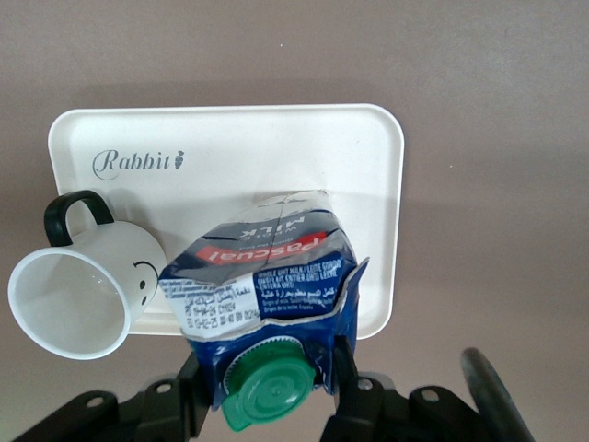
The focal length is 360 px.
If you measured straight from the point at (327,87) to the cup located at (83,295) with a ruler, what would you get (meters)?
0.279 meters.

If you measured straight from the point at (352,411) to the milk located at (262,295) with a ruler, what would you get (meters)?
0.046 meters.

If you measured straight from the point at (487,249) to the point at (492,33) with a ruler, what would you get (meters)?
0.181 meters.

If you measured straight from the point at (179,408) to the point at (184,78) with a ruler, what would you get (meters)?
0.269 meters.

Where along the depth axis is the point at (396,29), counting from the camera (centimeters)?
27.7 centimeters.

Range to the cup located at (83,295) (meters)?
0.315 meters.

